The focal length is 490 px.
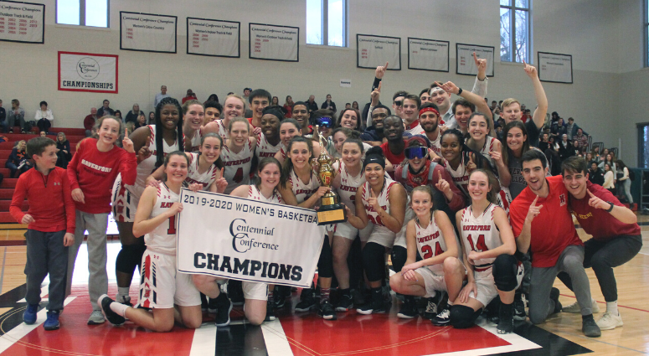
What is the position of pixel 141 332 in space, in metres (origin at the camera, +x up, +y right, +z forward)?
(-1.31, -1.55, 4.13)

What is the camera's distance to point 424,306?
15.2 feet

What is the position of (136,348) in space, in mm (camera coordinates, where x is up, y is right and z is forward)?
(-1293, -1433, 3695)

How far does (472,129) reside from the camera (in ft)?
15.9

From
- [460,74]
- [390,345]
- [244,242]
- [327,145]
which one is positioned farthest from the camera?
[460,74]

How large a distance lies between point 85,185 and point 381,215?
2.73 meters

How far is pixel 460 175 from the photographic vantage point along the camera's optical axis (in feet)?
15.6

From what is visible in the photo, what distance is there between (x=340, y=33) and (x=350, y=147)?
14924mm

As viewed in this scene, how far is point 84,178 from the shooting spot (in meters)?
4.47

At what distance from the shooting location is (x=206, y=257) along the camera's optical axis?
4.25 m

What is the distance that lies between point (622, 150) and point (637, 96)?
247 centimetres

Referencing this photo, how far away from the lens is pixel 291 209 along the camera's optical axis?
4586 mm

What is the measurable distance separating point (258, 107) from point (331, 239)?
1.87 meters

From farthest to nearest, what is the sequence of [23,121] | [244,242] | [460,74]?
1. [460,74]
2. [23,121]
3. [244,242]

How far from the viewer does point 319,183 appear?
4.78m

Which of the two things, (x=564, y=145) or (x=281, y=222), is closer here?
(x=281, y=222)

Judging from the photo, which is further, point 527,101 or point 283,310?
point 527,101

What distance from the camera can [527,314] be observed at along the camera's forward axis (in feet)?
15.4

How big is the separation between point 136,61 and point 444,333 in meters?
15.0

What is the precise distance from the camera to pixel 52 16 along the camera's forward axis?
1543 cm

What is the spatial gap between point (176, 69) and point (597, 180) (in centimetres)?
1475

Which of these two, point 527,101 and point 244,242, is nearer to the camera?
point 244,242

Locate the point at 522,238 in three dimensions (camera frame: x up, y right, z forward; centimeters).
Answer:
(-52, 170, 415)
